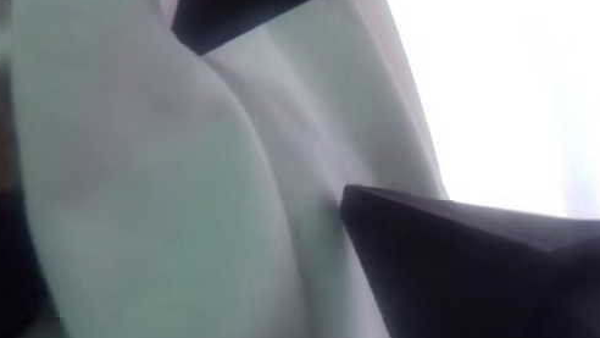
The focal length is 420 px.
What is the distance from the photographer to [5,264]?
0.064 metres

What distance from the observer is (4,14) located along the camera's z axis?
0.228 ft

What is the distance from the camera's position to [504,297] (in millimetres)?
59

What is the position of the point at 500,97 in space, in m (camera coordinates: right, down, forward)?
(0.292, -0.088, 0.549)

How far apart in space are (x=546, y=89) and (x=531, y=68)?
37 millimetres

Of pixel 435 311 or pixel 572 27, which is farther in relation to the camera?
pixel 572 27

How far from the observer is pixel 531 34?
1.673 ft

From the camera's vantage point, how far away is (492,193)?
570 millimetres

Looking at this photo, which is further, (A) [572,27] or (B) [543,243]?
(A) [572,27]

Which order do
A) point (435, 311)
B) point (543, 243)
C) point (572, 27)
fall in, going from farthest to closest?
point (572, 27) → point (435, 311) → point (543, 243)

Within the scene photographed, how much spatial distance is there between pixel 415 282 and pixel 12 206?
8.1 cm

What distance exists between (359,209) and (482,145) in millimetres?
531

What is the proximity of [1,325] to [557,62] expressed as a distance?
626 millimetres

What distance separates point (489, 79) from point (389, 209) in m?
0.543

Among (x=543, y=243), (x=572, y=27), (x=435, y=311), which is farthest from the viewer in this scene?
(x=572, y=27)

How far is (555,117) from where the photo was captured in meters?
0.510

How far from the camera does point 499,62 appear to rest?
0.541 meters

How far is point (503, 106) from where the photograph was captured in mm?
549

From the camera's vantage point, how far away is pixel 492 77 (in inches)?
21.64

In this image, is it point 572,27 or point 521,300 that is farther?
point 572,27

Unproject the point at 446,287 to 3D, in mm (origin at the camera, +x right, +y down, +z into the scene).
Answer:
(29, 23, 75)

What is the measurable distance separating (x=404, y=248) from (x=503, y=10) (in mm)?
566

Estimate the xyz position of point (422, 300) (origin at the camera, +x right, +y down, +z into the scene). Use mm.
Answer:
(26, 28, 82)
